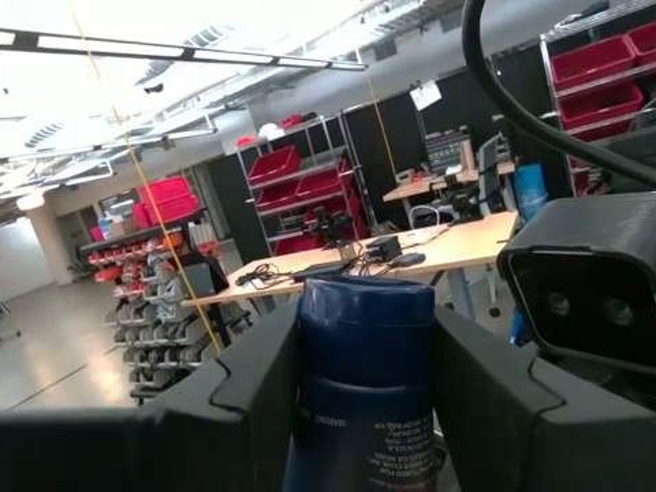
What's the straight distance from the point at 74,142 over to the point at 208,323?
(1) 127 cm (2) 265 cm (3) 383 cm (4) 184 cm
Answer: 3
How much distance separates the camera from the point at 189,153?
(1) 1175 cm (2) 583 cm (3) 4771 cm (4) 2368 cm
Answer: 2
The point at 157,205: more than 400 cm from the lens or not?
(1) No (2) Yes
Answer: 1
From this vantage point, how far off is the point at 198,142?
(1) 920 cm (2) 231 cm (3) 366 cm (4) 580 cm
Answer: 4
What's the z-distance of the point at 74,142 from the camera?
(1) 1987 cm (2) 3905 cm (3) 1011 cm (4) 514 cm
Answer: 4
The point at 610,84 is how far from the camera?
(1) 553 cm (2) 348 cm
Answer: 2
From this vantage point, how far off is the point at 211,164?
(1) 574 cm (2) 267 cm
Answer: 1
